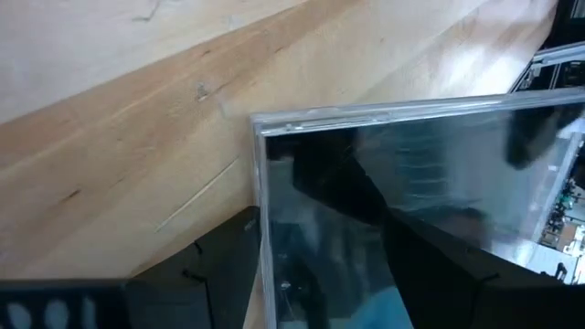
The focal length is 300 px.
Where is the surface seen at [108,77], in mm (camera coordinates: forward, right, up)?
(60, -38, 19)

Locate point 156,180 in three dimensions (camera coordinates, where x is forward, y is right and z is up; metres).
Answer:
(0.074, -0.035, -0.003)

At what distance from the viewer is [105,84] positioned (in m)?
0.060

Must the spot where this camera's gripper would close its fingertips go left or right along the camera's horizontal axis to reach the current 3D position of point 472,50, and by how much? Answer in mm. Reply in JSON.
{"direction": "right", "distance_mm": 116}

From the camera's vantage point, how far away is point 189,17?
0.069 m

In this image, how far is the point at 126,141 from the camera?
0.066 meters

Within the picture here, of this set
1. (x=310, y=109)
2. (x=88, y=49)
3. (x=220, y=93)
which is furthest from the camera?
(x=310, y=109)

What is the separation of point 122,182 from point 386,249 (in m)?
0.081

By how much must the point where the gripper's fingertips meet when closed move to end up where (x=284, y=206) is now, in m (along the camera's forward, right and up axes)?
(0.003, -0.014, 0.004)

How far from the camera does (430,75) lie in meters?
0.171

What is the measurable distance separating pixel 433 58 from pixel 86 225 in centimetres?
17.9

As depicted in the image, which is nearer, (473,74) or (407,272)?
(407,272)

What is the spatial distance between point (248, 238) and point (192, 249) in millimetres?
19

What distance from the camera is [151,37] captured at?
2.52 inches

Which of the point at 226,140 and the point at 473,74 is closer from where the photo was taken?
the point at 226,140

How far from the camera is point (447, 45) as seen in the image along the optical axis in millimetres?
177

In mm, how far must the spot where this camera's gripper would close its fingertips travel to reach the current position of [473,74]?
191

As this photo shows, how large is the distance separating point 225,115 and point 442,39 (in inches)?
5.86

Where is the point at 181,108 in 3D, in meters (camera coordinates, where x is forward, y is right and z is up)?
(0.073, -0.028, 0.015)

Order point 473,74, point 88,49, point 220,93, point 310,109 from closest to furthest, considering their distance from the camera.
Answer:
point 88,49 → point 220,93 → point 310,109 → point 473,74

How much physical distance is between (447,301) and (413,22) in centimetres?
12.8

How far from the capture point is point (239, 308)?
8.2 centimetres

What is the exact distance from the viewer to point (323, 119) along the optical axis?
113 millimetres

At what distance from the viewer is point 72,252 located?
0.210 ft

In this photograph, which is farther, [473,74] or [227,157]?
[473,74]

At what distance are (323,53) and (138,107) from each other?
6.5cm

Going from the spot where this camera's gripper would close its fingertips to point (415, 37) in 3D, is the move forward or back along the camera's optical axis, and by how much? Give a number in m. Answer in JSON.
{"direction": "forward", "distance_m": 0.038}
